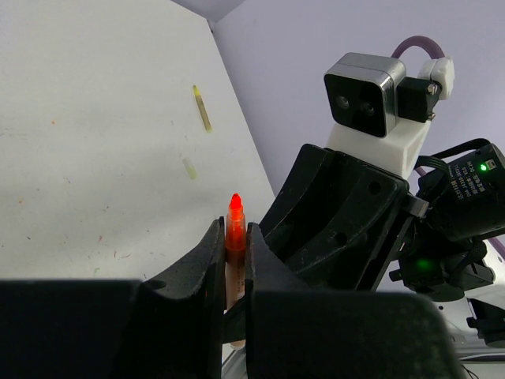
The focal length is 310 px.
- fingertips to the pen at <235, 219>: 2.0 centimeters
